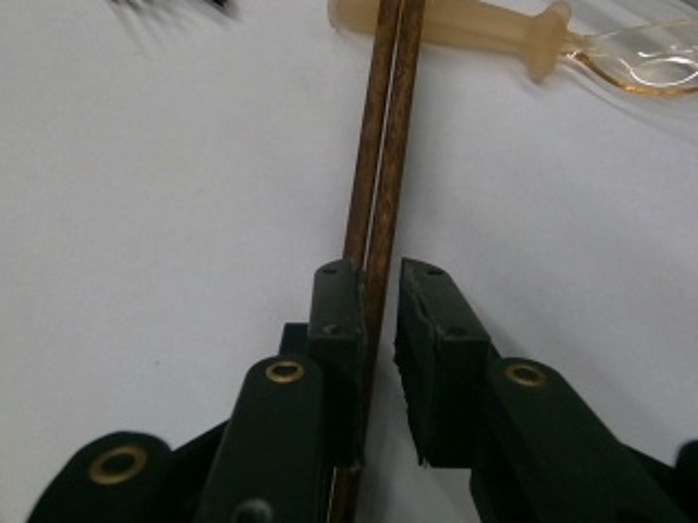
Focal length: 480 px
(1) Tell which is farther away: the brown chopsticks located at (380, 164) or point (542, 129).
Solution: point (542, 129)
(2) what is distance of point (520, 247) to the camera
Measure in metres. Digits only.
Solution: 0.133
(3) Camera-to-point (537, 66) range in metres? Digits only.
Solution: 0.157
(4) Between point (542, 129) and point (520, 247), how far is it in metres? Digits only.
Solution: 0.042
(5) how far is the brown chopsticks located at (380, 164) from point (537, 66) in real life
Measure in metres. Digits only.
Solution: 0.078
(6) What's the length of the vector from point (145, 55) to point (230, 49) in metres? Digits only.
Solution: 0.033
